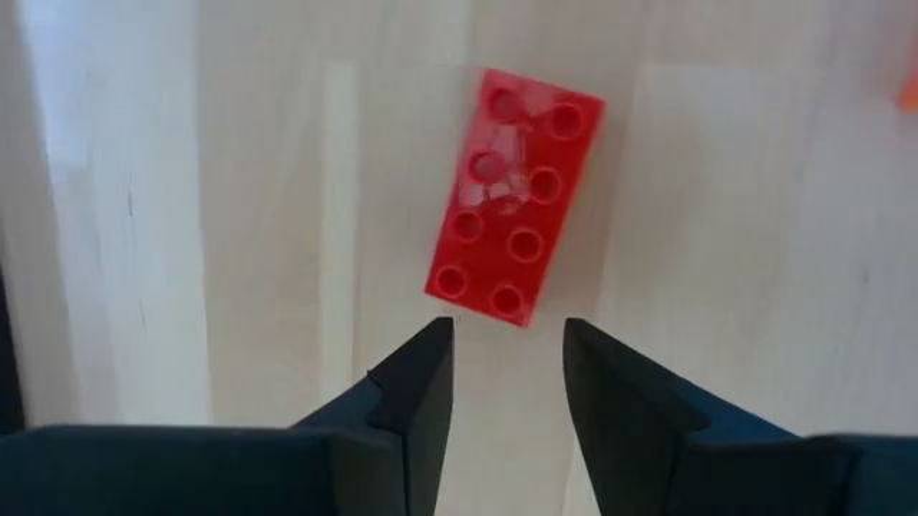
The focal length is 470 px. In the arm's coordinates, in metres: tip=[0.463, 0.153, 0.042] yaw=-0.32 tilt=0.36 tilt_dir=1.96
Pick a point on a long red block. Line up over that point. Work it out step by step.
Long red block: pixel (512, 197)
Where the gripper would land: (514, 330)
Gap right in the image ~ 0.001 m
Gap up in the image ~ 0.035 m
Image right, in the arm's axes = (cos(yaw), sin(yaw)) = (cos(-0.32), sin(-0.32)) = (0.949, -0.315)
Image up, in the arm's axes = (-sin(yaw), cos(yaw)) = (0.315, 0.949)
Move = gap right * image right + gap up * image up = 0.001 * (0.949, -0.315) + 0.035 * (0.315, 0.949) = (0.012, 0.033) m
Target = tip + move = (0.463, 0.153) + (0.012, 0.033) = (0.475, 0.186) m
Length of the move = sqrt(0.012**2 + 0.033**2) = 0.035 m
Lined up to begin with (within 0.02 m)? 0.035 >= 0.02, so no
